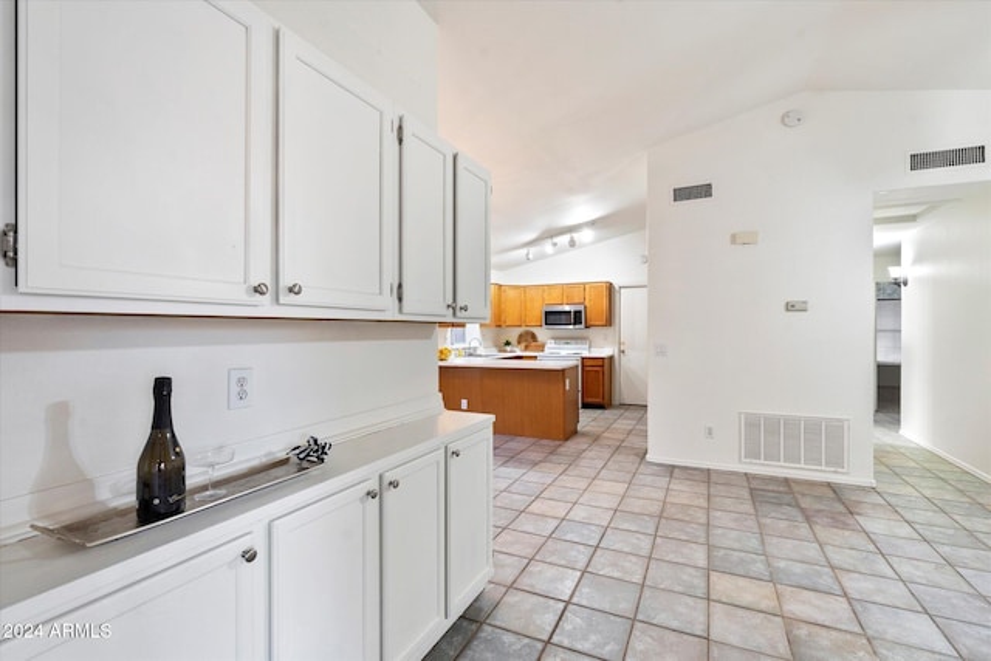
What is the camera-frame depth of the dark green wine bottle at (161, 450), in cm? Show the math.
Edges: (161, 376), (161, 520)
Real size parallel to the image plane ≈ 32.5 cm
Apparent size = 520 - 376 = 144 px
Focal length ≈ 450 px
Depth = focal length × real size / apparent size = 450 × 32.5 / 144 = 101.6 cm
